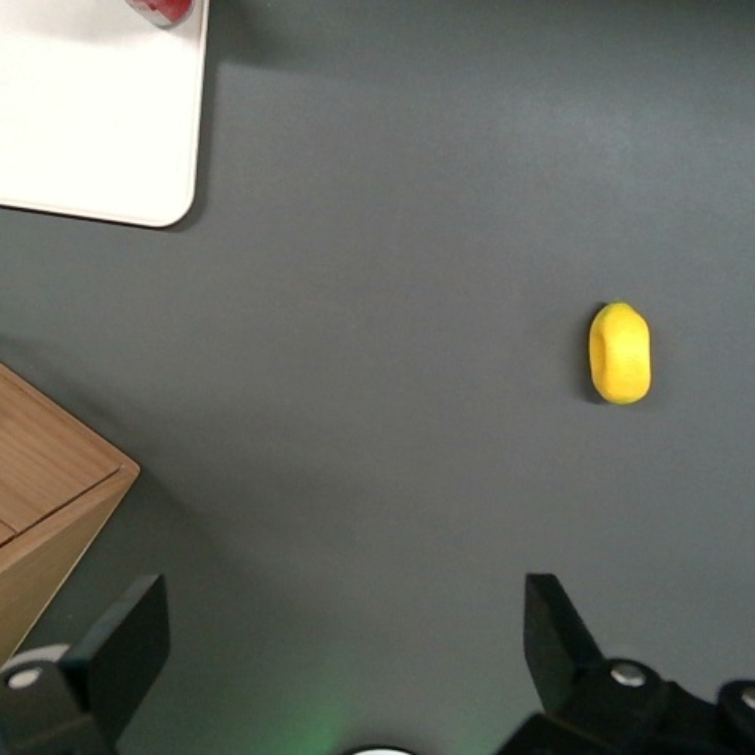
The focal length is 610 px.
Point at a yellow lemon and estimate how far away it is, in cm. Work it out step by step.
Position in the image: (618, 331)
Edges: (617, 302), (622, 403)
Apparent size = √((622 − 617)² + (403 − 302)²) = 101 px
Real size ≈ 8.2 cm
Depth = focal length × real size / apparent size = 610 × 8.2 / 101 = 49.5 cm
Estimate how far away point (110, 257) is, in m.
0.540
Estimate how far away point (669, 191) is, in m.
0.497
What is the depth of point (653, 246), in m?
0.506
